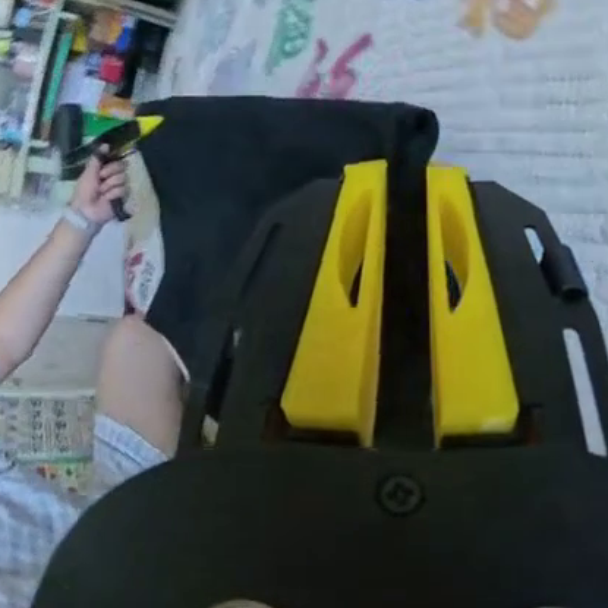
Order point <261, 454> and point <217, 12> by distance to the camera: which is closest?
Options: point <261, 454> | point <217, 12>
point <261, 454>
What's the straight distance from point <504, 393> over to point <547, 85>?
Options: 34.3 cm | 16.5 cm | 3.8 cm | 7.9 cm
16.5 cm
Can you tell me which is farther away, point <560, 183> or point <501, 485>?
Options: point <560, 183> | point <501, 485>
point <560, 183>
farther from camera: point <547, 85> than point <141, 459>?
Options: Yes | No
No
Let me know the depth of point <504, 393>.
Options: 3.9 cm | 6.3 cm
6.3 cm
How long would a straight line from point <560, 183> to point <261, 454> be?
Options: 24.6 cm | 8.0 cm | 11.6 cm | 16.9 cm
16.9 cm
